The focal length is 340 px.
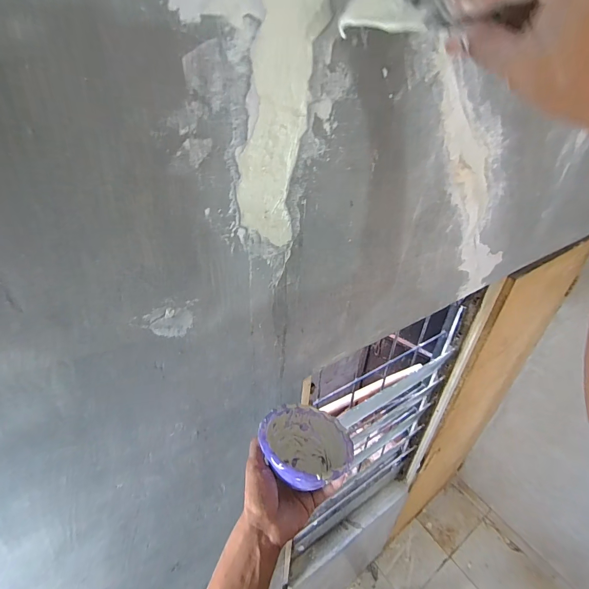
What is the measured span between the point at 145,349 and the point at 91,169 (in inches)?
7.34

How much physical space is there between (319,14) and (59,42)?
0.664 feet

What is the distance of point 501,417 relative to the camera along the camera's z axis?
81.46 inches

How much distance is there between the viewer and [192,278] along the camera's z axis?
1.144 ft

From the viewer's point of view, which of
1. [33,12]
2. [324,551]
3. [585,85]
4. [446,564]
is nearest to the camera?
[585,85]

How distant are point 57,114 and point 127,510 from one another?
0.498 m

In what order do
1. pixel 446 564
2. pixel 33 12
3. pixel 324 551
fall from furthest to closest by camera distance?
pixel 446 564 → pixel 324 551 → pixel 33 12

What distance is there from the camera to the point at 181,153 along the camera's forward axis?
282 mm

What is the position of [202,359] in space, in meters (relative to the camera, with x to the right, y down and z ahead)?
(-0.114, 0.081, 0.417)

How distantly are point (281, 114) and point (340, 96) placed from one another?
7.2cm

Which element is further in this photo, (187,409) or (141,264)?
(187,409)

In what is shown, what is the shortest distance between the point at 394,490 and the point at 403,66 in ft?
5.315

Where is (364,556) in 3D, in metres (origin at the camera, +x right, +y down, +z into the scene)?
(0.373, 1.403, 1.804)

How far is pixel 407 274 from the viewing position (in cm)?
59.5

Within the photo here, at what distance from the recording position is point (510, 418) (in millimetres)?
2012

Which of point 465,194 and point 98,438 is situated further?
point 465,194

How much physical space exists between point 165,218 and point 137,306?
0.092 metres

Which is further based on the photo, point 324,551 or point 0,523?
point 324,551

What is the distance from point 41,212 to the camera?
248mm

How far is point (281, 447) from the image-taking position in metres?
0.498

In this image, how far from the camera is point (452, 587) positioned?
6.141ft

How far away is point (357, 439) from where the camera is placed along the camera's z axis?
4.220ft

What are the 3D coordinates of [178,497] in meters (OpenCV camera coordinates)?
(-0.183, 0.322, 0.533)
